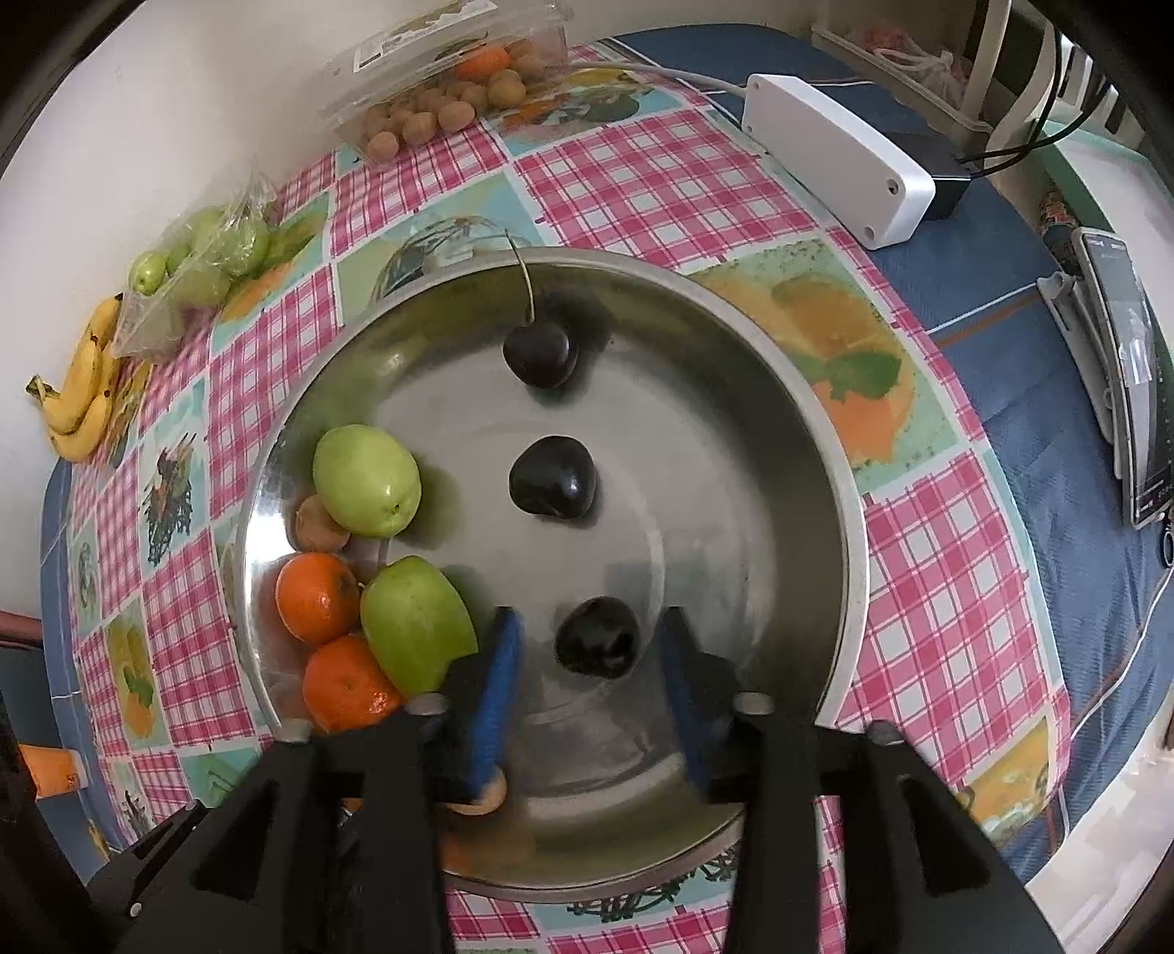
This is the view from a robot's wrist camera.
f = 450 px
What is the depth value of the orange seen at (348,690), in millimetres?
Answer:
The depth is 128 mm.
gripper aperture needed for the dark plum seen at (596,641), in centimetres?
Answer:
I'd say 2.4 cm.
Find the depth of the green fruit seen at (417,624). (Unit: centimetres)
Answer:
I'd estimate 12.6 cm.
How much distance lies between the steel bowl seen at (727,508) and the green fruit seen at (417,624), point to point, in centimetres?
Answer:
Straight line: 10.6 cm.
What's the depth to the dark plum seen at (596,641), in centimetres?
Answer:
Looks like 12.6 cm.
